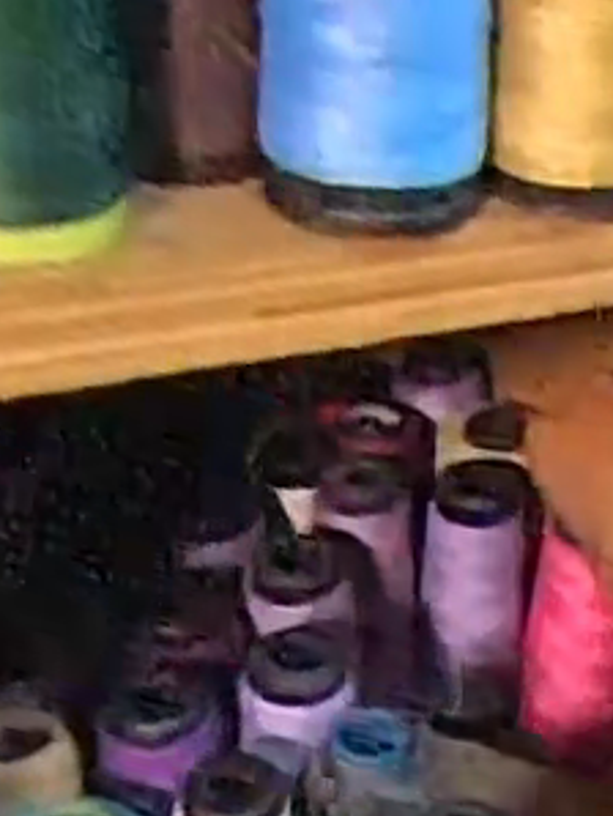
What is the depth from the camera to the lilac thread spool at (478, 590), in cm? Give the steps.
Edge pixels: (487, 459), (460, 719)
Real span across the line of sight ≈ 10.6 cm
Apparent span = √((487 − 460)² + (719 − 459)²) = 261 px
Focal length ≈ 1540 px
Depth = focal length × real span / apparent span = 1540 × 10.6 / 261 = 62.5 cm
